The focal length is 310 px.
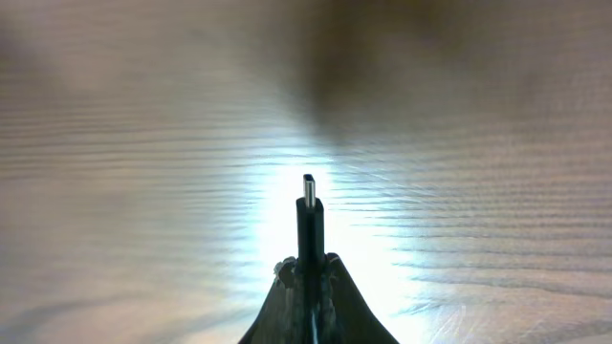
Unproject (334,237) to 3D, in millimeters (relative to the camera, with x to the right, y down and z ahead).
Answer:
(17, 36, 166)

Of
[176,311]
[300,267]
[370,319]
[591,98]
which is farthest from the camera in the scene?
[176,311]

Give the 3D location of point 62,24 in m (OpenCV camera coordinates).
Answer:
(-0.119, -0.072, 0.152)

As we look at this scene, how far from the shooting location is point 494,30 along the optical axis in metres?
0.127

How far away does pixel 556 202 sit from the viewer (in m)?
0.144

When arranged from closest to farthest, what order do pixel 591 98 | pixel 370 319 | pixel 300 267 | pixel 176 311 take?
pixel 370 319 → pixel 300 267 → pixel 591 98 → pixel 176 311

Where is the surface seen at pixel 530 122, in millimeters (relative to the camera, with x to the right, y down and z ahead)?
(100, -21, 135)

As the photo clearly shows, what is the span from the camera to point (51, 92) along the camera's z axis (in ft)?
0.538

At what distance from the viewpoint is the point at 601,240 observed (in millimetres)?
146

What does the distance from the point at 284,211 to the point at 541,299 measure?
141 millimetres

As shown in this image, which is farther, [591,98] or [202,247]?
[202,247]

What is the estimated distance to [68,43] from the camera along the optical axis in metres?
0.154

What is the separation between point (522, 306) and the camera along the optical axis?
0.162 m

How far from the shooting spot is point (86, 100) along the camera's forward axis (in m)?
0.162

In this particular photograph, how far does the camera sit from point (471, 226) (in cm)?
15.3

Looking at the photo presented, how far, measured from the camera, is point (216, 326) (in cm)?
19.7

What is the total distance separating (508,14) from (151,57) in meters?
0.159

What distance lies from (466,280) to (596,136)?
0.089 meters

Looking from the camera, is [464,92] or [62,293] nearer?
[464,92]

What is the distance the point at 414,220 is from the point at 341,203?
37 mm

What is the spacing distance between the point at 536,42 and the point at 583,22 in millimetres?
17

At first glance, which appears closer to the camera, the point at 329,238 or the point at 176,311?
the point at 329,238

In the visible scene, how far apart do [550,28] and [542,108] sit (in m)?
0.032
